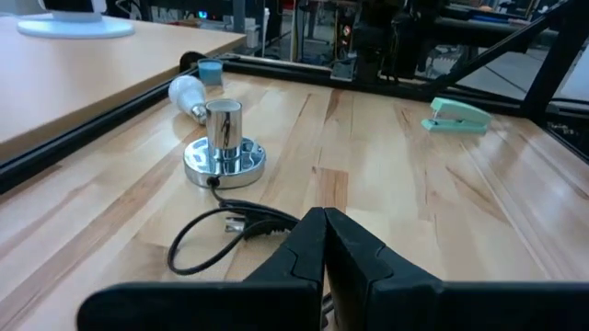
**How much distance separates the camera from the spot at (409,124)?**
54.2 centimeters

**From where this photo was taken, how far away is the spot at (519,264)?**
28.1 centimeters

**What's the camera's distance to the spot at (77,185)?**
31.2 centimeters

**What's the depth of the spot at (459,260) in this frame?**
27.7 centimeters

